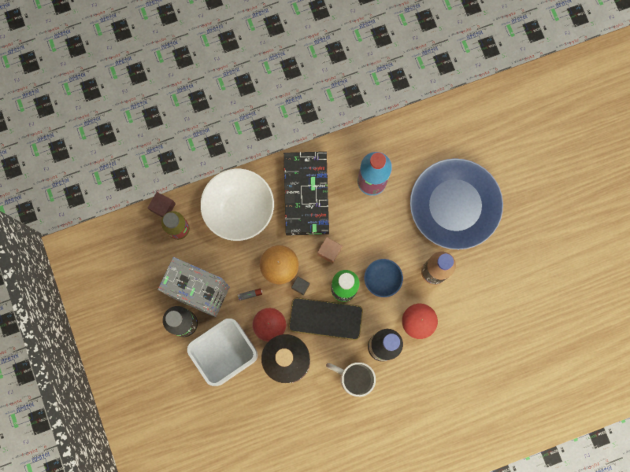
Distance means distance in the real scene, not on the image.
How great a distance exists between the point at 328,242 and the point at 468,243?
293mm

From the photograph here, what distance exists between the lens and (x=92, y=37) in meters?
2.91

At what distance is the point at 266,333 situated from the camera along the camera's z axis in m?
1.78

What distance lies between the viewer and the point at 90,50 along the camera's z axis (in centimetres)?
289.9

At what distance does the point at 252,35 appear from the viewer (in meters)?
2.91

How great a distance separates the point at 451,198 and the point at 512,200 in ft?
0.43

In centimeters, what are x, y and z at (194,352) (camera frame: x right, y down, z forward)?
(-24.8, 24.2, 183.0)

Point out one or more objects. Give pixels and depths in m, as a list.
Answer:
- block (329, 250): 1.829 m
- box (194, 286): 1.687 m

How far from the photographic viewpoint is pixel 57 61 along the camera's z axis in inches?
113.88

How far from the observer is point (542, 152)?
1904mm

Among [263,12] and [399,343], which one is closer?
[399,343]

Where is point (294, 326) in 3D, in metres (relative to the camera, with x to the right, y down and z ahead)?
(-0.043, 0.187, 1.834)

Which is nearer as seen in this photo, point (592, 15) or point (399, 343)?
point (399, 343)

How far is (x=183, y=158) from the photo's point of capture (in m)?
2.84

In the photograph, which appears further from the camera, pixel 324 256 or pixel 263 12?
pixel 263 12

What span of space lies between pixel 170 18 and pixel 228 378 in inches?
60.53

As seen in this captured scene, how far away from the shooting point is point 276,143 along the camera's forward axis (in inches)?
112.18

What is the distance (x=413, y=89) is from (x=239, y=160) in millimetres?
611
